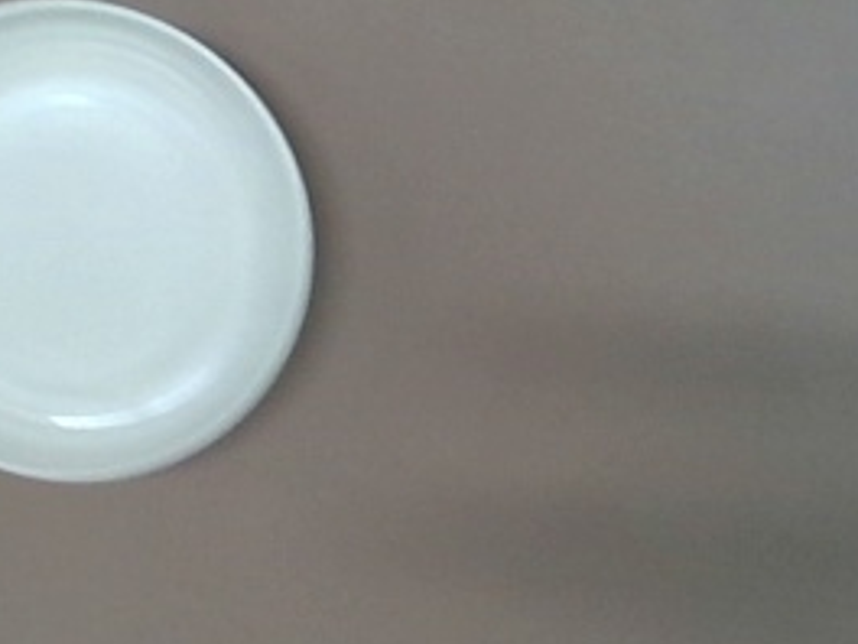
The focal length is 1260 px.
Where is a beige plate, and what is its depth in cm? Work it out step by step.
Position in the image: (69, 239)
Edge pixels: (69, 1), (69, 483)
Span in the image = 483 - 1 = 482 px
Physical span ~ 20.1 cm
Depth = focal length * physical span / span in the image = 1260 * 20.1 / 482 = 52.5 cm
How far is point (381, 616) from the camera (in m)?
0.567
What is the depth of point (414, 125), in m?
0.519
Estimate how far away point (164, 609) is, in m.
0.572
